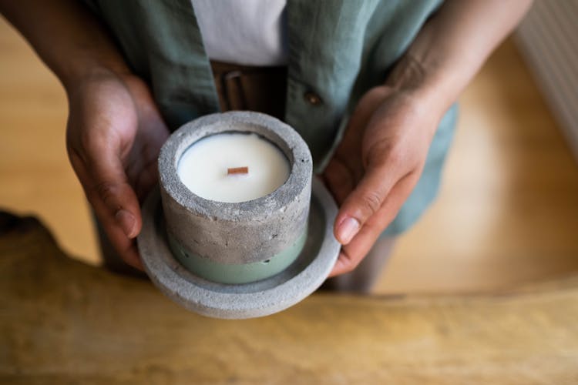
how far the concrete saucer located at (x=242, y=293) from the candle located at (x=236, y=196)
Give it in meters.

approximately 0.066 meters

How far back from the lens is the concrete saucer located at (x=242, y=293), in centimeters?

approximately 63.0 centimeters

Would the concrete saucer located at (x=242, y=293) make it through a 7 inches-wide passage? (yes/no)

yes

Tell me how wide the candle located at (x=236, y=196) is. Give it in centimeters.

approximately 10.0 centimeters

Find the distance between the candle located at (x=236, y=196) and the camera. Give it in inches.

approximately 24.5 inches

